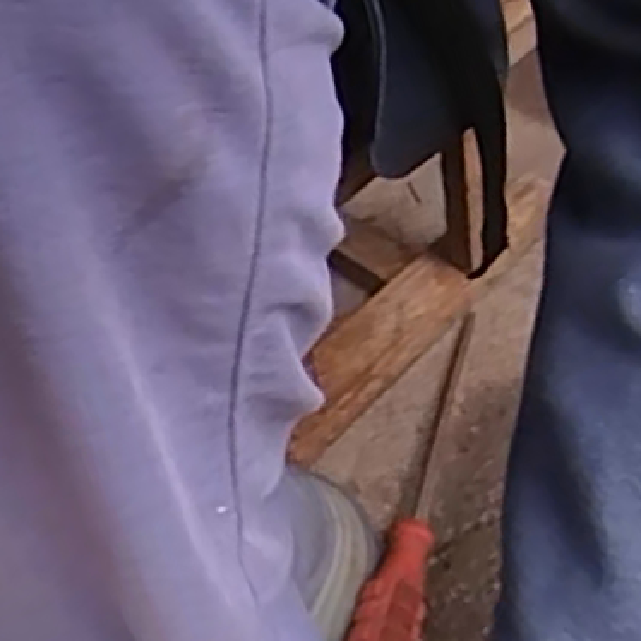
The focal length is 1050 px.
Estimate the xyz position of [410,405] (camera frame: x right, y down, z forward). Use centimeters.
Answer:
(5.2, 4.7, 60.3)

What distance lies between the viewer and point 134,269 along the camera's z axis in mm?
227

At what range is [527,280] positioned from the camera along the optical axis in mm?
650

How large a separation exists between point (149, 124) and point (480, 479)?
405 millimetres

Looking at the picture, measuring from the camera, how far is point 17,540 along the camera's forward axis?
27.3 centimetres

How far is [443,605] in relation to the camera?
20.58 inches

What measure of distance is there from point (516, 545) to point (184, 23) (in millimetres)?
184

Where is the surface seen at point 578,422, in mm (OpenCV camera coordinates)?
(71, 28, 287)

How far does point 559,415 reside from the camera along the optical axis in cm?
29.4

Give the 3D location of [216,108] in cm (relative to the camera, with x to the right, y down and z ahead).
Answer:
(-2.0, -4.1, 20.4)

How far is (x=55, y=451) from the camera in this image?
237mm

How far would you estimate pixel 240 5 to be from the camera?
19.8 cm

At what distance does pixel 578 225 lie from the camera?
30.8cm

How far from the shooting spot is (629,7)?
0.847ft

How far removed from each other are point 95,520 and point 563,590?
0.122m

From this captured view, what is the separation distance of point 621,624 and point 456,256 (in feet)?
1.196
